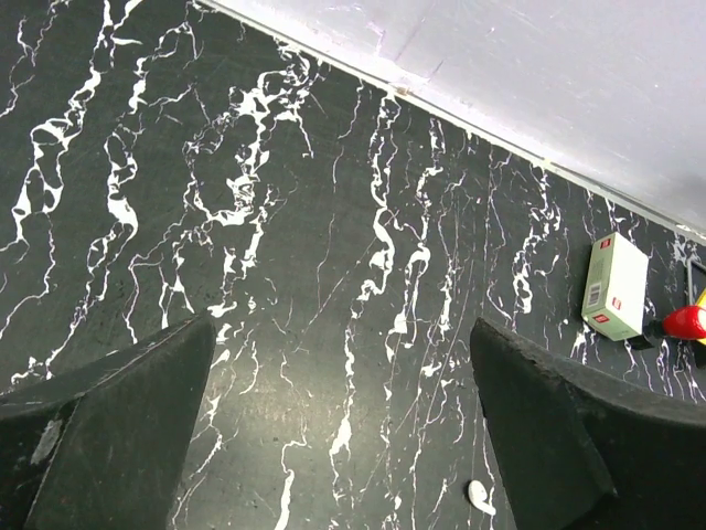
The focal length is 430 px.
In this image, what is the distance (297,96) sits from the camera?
1.390ft

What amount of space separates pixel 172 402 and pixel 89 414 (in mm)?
38

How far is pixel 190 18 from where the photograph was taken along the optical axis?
1.323ft

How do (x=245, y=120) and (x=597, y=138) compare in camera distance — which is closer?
(x=245, y=120)

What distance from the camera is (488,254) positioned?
1.502ft

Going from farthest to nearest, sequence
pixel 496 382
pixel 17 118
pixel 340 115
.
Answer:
pixel 340 115 > pixel 17 118 > pixel 496 382

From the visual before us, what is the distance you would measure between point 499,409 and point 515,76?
1.456 feet

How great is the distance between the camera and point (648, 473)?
60 mm

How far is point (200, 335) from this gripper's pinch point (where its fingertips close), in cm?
4.6

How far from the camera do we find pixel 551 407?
88mm

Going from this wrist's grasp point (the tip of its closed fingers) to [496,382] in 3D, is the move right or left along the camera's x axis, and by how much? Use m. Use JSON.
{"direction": "right", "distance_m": 0.044}

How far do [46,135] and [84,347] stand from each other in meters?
0.16

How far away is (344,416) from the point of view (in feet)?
1.13

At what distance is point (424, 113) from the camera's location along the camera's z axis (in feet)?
1.60

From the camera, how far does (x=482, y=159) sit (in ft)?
1.64

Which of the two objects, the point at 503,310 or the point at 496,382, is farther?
the point at 503,310

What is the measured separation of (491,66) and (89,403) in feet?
1.60

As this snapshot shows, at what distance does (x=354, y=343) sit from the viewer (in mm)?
366

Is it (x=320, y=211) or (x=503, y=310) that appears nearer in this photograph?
(x=320, y=211)

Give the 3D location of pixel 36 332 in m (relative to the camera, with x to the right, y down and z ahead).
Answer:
(-0.202, 0.042, 0.280)

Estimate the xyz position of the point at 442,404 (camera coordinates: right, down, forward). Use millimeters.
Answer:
(86, 120, 381)

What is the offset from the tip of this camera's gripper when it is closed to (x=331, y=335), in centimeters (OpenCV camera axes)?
(-1.0, 3.7, 21.1)

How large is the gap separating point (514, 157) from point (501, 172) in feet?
0.12

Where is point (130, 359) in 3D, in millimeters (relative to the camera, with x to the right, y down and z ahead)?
(-49, 21, 98)

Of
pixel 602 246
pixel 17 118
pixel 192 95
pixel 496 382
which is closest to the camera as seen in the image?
pixel 496 382

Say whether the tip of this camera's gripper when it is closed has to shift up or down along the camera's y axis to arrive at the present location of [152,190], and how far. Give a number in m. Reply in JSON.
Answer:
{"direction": "up", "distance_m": 0.080}

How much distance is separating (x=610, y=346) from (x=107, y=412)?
0.54 meters
